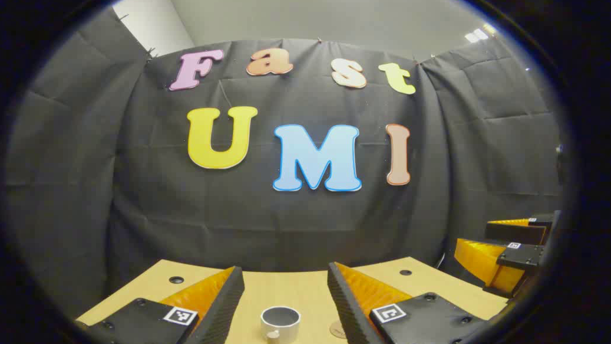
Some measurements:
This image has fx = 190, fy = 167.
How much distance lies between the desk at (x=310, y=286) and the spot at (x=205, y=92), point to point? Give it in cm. about 105.4 cm
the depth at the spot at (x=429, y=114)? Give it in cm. about 71.2 cm
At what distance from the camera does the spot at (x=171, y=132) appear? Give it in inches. about 27.9 in
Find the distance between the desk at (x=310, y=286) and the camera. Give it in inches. about 22.1 in
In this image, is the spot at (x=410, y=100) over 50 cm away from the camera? yes
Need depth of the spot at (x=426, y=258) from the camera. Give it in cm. about 76.5 cm
